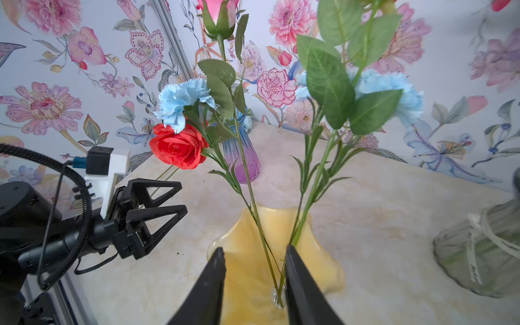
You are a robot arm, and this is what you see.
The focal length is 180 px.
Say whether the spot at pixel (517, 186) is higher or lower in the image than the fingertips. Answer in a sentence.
In the image, the spot at pixel (517, 186) appears higher than the fingertips.
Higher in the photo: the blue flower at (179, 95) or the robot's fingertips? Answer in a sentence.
In the photo, the blue flower at (179, 95) appears higher than the robot's fingertips.
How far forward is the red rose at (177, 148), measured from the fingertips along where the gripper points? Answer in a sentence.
Along where the gripper points, the separation between its tips and the red rose at (177, 148) is 15.4 centimetres.
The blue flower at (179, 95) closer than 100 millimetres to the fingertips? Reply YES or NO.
NO
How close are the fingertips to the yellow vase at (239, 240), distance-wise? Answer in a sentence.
Right now, the yellow vase at (239, 240) is 15.9 centimetres from the gripper tips.
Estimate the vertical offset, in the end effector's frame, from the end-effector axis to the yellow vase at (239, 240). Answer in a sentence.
The TCP, moving up or down in gripper coordinates to center on the yellow vase at (239, 240), needs to go 11.5 centimetres down.
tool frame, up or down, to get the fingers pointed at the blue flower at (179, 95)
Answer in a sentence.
In the gripper's own frame, the vertical direction toward the blue flower at (179, 95) is up.
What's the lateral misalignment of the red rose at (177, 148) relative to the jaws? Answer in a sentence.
For the fingers to line up with the red rose at (177, 148), the hand should shift 10.2 centimetres to the left.
